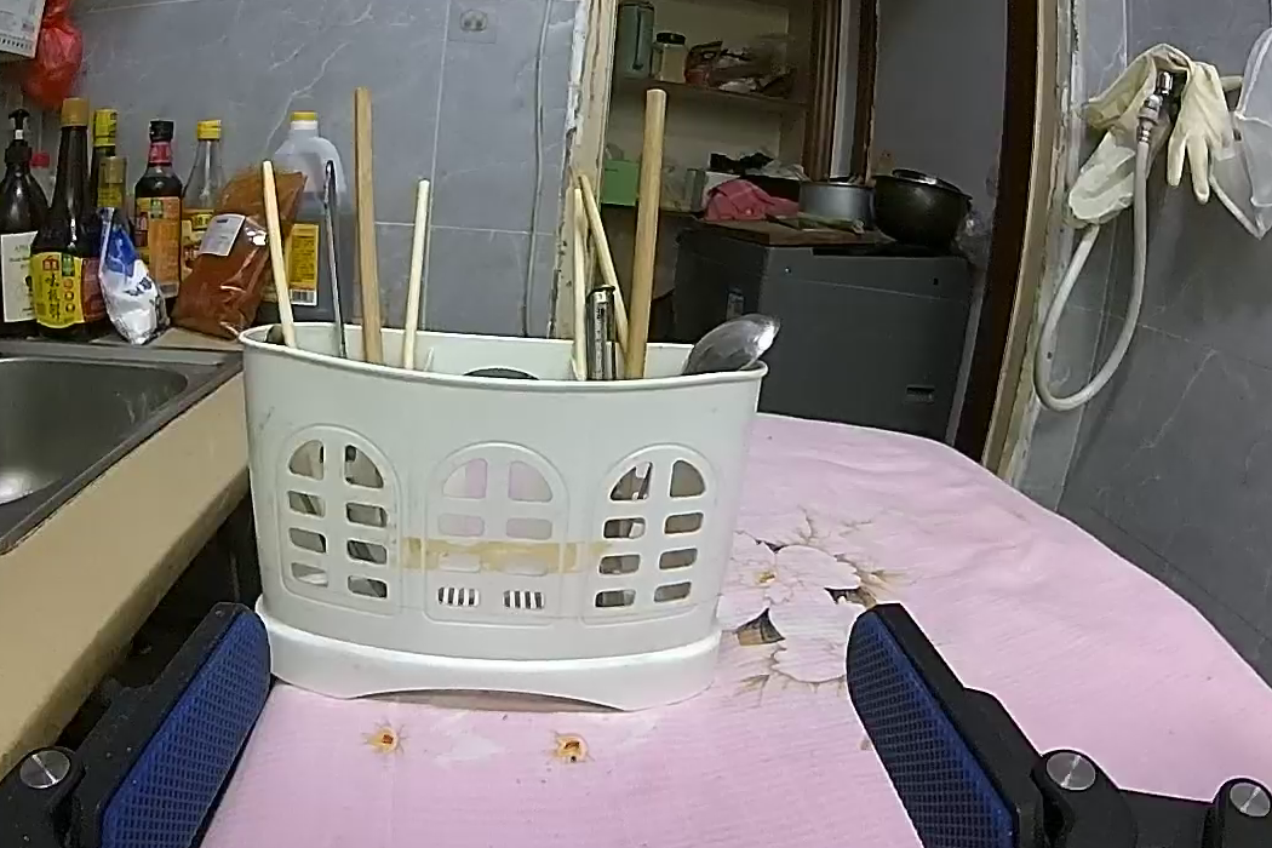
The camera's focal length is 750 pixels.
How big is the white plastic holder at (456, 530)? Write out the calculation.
Real size ≈ 17.2 cm
Opposite edges: (253, 505), (732, 534)
Apparent size = √((732 - 253)² + (534 - 505)²) = 480 px
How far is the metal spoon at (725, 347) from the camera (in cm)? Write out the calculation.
Real size ≈ 3.5 cm
Opposite edges: (686, 361), (778, 330)
Apparent size = √((778 - 686)² + (361 - 330)²) = 97 px
Distance from the camera = focal length · real size / apparent size = 750 · 3.5 / 97 = 27.1 cm
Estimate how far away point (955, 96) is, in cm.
138.1
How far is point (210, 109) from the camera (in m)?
0.82
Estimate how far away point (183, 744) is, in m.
0.08
